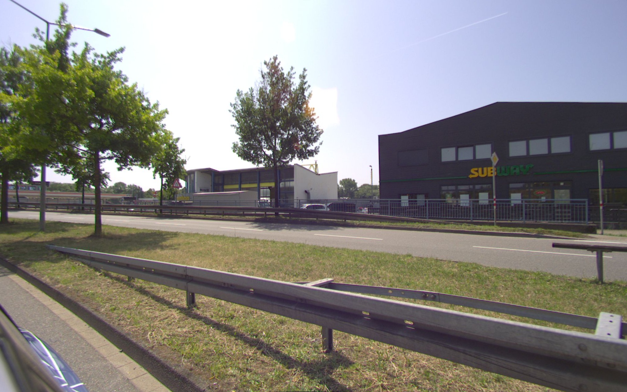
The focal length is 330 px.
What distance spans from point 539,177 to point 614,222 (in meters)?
5.07

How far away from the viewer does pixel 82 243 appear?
10.7 meters

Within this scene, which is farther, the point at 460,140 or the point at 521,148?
the point at 460,140

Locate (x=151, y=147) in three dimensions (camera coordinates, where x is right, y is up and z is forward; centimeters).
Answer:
(-561, 163, 1159)

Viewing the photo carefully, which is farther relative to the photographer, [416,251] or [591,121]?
[591,121]

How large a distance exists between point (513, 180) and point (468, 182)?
284cm

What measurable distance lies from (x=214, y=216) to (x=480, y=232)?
20551 millimetres

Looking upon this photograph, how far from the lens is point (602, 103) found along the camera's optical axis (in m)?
20.3

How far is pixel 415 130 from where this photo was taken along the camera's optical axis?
26.3 m

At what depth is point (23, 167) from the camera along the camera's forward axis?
17015 millimetres

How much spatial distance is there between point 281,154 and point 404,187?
11.8 m

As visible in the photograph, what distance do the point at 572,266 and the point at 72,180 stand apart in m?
39.4

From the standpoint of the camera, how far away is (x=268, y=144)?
20.6 meters

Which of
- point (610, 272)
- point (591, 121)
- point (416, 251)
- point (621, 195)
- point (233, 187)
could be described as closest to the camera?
point (610, 272)

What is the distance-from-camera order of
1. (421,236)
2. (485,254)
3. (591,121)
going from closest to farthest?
(485,254) → (421,236) → (591,121)

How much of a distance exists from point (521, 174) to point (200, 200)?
25.5m

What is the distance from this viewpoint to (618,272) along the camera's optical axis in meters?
6.07

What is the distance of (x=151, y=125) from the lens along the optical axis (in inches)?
465

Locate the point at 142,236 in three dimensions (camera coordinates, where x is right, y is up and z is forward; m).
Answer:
(-6.34, -1.52, 12.41)

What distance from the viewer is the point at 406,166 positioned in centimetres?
2660

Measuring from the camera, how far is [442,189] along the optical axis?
25148 mm

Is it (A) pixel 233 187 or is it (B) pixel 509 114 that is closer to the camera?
(B) pixel 509 114

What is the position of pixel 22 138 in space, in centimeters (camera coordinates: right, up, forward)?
(-881, 169, 1003)
